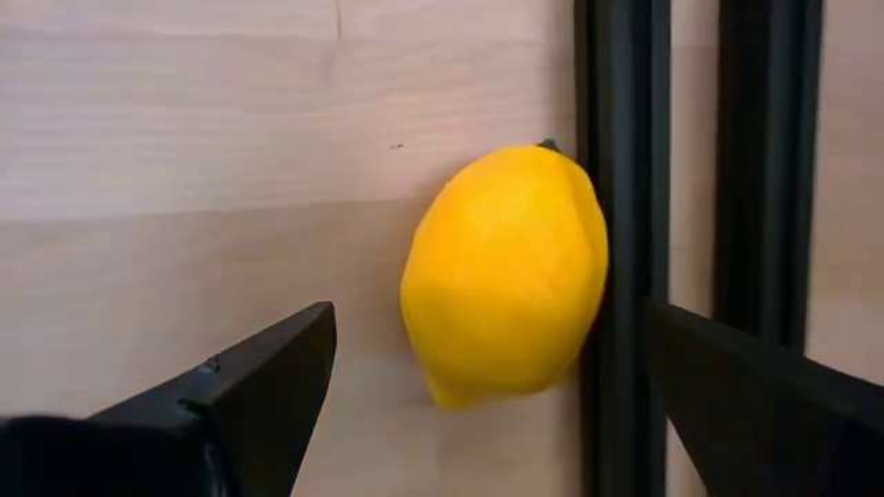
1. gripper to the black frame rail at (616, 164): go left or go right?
right
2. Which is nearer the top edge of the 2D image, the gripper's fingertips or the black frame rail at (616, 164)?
the black frame rail at (616, 164)
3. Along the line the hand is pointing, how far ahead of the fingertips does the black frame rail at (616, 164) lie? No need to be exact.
roughly 4 centimeters
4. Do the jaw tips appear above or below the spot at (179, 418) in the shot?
above
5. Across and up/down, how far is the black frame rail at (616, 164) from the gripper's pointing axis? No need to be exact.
right 4 centimeters / up 3 centimeters
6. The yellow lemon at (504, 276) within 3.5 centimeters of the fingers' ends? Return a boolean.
true
